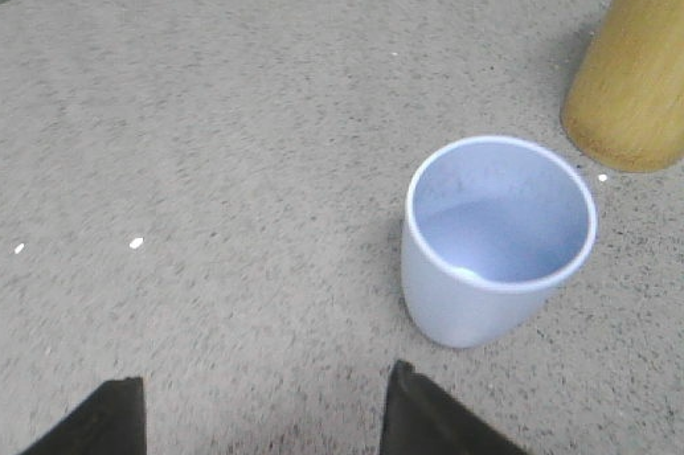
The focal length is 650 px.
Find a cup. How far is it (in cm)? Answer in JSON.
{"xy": [502, 216], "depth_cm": 32.6}
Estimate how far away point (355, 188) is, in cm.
41.5
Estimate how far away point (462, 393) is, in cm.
34.8
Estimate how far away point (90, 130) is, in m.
0.452
